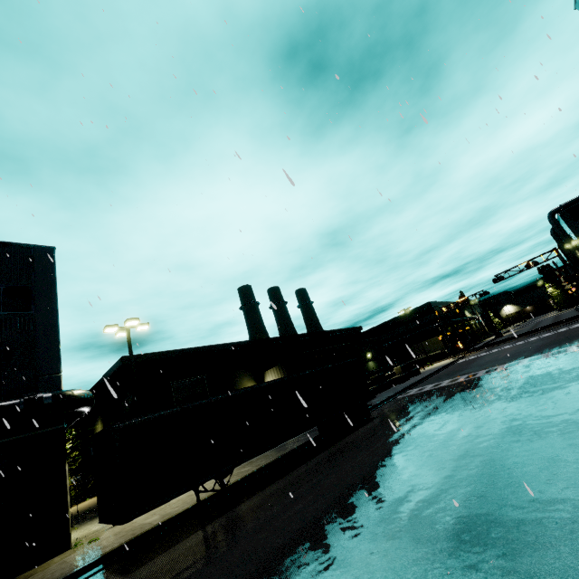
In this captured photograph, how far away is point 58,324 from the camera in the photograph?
15391 mm

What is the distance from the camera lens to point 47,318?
1518cm

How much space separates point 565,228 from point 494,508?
2446 inches

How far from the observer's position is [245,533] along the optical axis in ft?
26.6

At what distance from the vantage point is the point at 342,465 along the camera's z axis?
36.9 feet

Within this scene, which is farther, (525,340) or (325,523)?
(525,340)

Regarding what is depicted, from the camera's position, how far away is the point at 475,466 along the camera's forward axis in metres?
7.21

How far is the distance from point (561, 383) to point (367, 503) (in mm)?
10314

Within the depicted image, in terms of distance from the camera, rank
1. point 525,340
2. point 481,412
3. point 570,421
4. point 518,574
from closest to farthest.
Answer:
1. point 518,574
2. point 570,421
3. point 481,412
4. point 525,340

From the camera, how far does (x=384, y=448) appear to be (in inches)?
455

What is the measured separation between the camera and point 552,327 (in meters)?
38.7

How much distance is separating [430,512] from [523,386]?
1099cm

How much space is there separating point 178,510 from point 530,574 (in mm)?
12647

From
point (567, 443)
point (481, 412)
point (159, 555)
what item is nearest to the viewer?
point (567, 443)

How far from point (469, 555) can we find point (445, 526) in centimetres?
93

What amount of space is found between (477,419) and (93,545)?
1573cm

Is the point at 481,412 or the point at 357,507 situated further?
the point at 481,412

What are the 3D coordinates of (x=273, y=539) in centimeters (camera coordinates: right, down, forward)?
(-39, 617, 714)

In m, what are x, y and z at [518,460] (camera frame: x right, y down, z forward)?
(5.35, 3.98, 6.76)

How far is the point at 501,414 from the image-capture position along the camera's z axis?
10.5m

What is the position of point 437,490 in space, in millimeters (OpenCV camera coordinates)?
(3411, 4642, 6676)

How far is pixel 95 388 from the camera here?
30.9 m

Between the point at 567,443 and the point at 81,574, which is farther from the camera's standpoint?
the point at 81,574
